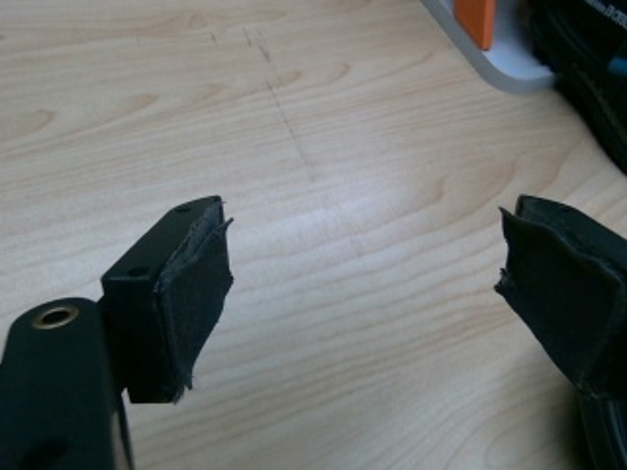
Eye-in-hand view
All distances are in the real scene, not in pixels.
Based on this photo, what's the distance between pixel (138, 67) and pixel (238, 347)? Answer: Approx. 170 millimeters
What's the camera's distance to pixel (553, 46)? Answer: Approx. 266 millimeters
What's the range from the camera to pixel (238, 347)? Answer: Approx. 175 millimeters
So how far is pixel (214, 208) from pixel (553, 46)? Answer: Approx. 270 millimeters
